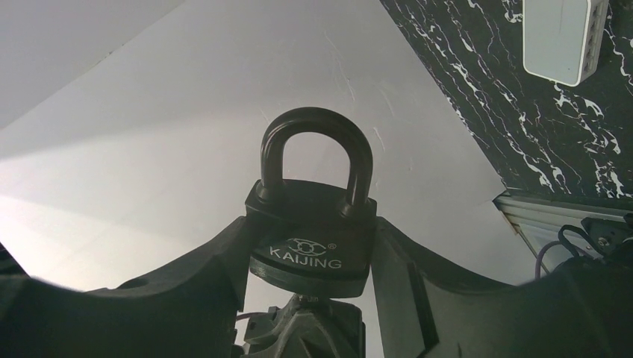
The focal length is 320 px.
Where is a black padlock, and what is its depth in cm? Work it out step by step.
Pixel: (313, 218)
Endpoints: (249, 193), (375, 209)
Span in pixels = √((375 − 249)² + (209 − 193)²) = 127 px
True span ≈ 5.6 cm
Distance = focal length × true span / span in pixels = 320 × 5.6 / 127 = 14.1 cm
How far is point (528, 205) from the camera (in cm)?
63.2
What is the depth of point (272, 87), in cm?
69.4
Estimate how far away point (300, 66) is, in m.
0.695
